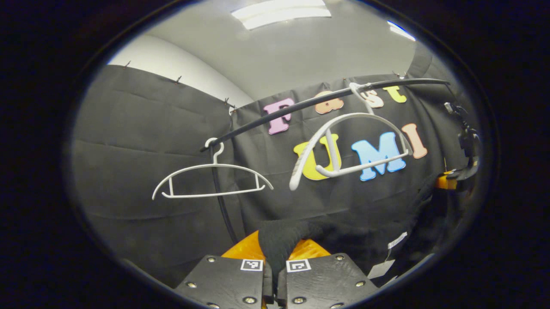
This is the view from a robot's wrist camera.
**Question:** depth check: the surface at (245, 68) vs the surface at (319, 125), which is farther
**Answer:** the surface at (245, 68)

**Question:** Measure the straight-line distance from the surface at (346, 131) to the surface at (245, 68).
**Answer:** ~2.073 m

**Question:** Between the surface at (267, 173) and the surface at (346, 131), which is nearer the lens?
**Answer:** the surface at (346, 131)

**Question:** what depth is the surface at (264, 167) at
**Answer:** ~1.047 m

**Question:** Which is closer: the surface at (168, 194), the surface at (355, 71)?
**Answer:** the surface at (168, 194)

**Question:** Please compute the straight-line distance between the surface at (168, 194) and the surface at (355, 71).
**Answer:** ~3.079 m

**Question:** What's the spatial distance between the surface at (319, 125) and the surface at (264, 167)?
**Answer:** ~0.550 m

